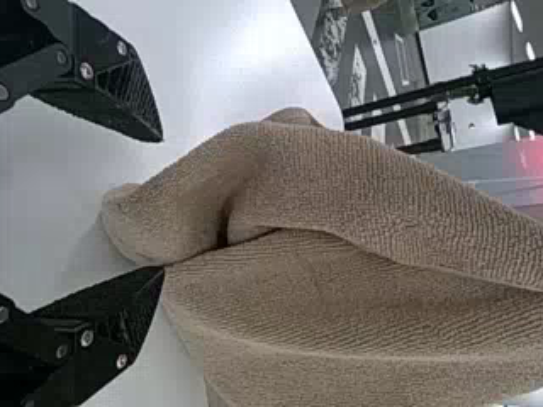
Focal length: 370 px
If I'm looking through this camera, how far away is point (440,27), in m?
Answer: 10.567
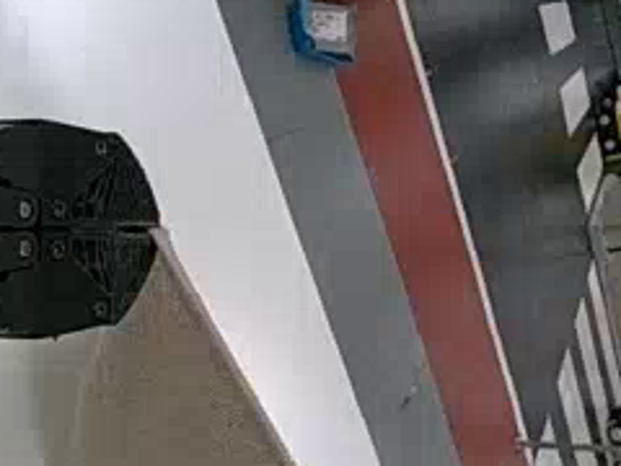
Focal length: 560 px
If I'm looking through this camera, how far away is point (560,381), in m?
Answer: 4.444
